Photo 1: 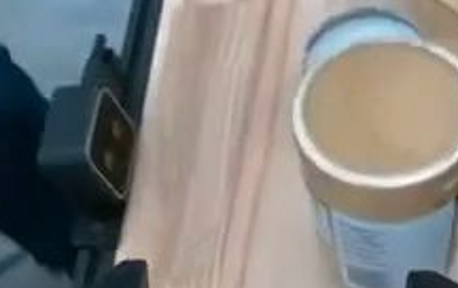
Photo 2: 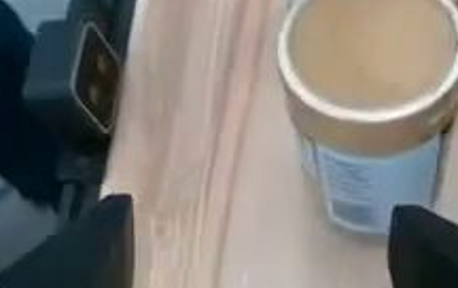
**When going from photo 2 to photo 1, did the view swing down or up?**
up

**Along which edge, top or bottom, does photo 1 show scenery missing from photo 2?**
top

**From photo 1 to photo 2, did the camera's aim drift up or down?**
down

